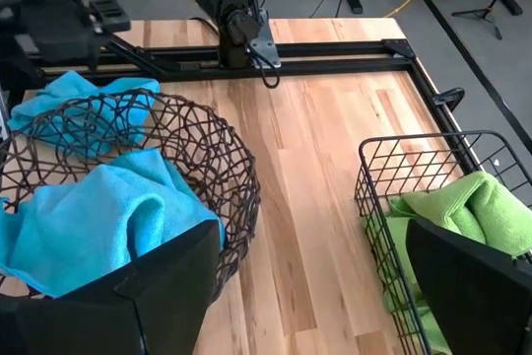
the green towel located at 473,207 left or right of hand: right
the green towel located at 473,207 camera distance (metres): 0.334
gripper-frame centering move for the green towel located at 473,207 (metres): 0.184 right / 0.090 down
